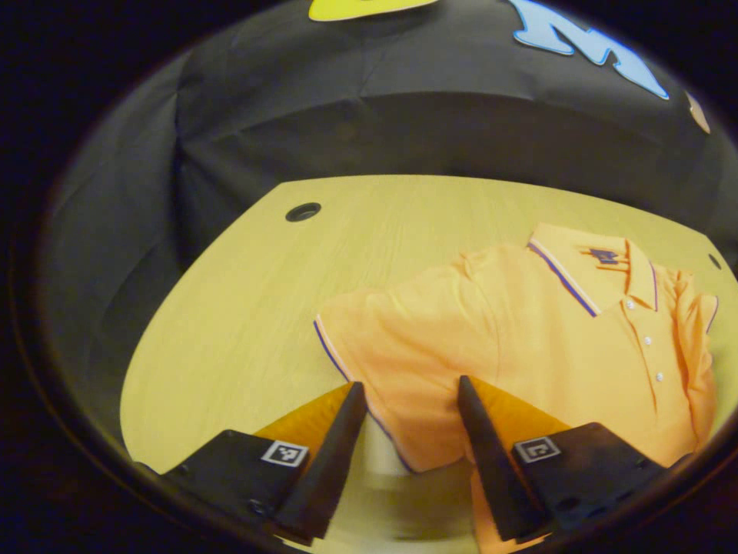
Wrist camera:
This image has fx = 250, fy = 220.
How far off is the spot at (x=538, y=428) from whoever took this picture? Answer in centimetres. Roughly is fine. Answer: That's 6 centimetres.
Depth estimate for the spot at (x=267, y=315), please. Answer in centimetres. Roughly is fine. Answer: 21 centimetres.
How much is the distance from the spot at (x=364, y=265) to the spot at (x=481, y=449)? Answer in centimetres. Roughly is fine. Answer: About 20 centimetres.
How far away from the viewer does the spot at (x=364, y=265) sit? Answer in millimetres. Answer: Maybe 235 millimetres.
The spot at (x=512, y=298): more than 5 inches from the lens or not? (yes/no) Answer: Yes
